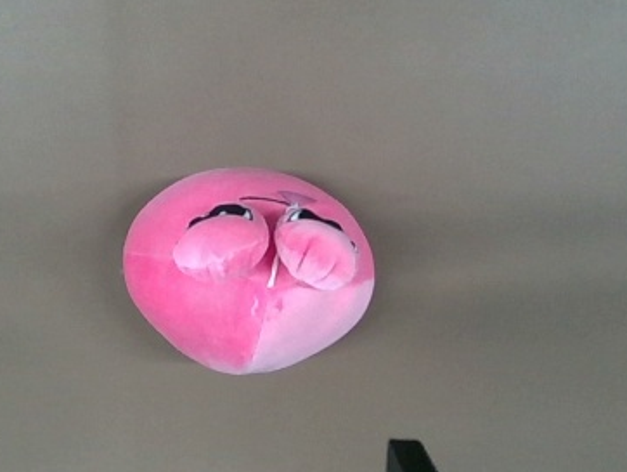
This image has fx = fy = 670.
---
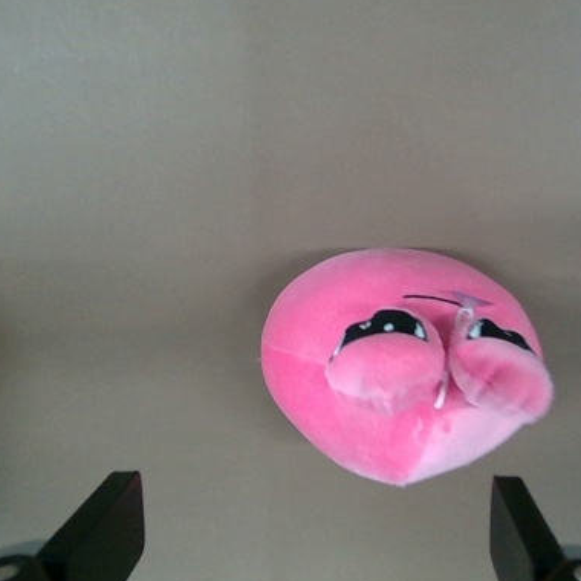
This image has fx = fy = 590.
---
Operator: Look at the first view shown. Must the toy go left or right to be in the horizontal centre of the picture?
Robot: Right
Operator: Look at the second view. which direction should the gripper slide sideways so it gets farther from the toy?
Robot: Left
